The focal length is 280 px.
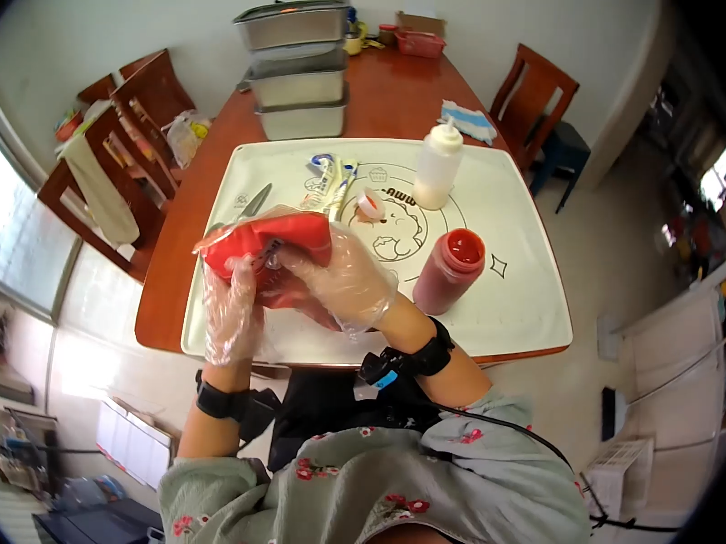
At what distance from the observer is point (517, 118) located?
1231mm

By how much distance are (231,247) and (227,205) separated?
1.167 feet

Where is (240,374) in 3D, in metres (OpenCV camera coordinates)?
(-0.127, 0.109, 0.259)

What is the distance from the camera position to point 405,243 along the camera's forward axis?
484 millimetres

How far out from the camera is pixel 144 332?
38.3 cm

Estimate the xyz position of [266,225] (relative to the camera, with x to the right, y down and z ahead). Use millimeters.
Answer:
(-71, -35, 198)

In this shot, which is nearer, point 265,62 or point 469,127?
point 265,62

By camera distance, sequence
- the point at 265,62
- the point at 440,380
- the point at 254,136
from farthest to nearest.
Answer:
the point at 254,136, the point at 265,62, the point at 440,380

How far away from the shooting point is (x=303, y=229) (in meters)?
0.193

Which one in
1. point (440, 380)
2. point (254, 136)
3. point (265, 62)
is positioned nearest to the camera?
point (440, 380)

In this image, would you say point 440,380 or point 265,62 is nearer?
point 440,380

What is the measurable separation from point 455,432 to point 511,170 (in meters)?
0.598

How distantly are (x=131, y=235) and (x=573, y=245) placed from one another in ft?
8.372

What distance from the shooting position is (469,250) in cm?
31.1

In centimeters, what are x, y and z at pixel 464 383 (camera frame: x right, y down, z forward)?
(11.8, 12.8, 28.8)

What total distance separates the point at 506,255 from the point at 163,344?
649 mm

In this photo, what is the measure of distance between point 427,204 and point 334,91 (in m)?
0.316

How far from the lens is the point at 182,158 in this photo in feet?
3.165

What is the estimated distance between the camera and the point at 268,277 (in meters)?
0.243

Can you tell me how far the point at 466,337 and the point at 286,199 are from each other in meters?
0.411

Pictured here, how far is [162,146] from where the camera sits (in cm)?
97.7

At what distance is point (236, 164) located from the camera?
0.555 m
